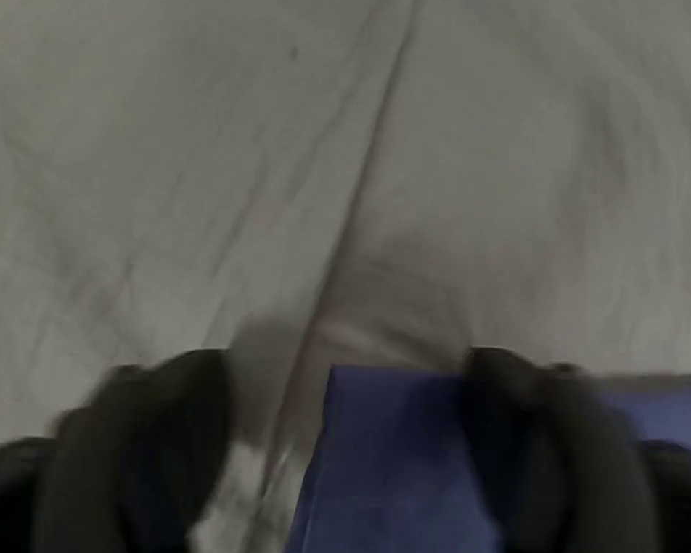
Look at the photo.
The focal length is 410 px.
The range from the camera to point (340,219) is 12.1 centimetres.
The distance between the lens and point (586,170) is 12.7 centimetres.
Judging by eye, point (225,375) is 11.2 centimetres from the camera.
